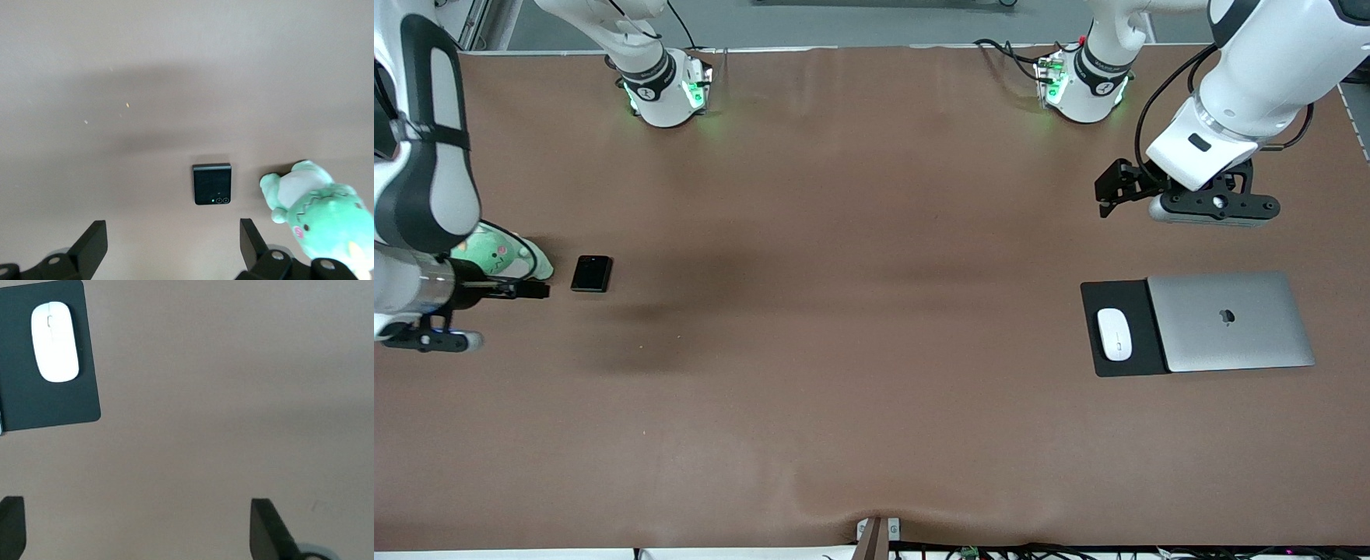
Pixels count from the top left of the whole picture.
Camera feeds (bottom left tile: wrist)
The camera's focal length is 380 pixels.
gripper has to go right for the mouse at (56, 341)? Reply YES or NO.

NO

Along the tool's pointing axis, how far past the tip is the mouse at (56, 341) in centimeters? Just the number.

38.4

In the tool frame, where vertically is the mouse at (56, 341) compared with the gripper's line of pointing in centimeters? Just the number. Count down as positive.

-7.3

